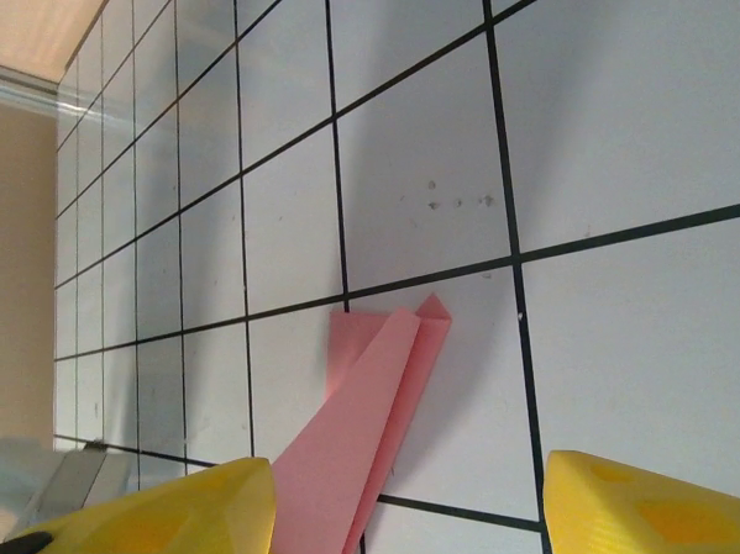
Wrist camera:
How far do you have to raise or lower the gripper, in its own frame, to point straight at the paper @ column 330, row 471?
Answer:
down: 92 mm
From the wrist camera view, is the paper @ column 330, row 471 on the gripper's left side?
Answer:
yes
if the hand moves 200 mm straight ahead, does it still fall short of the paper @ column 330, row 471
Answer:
no
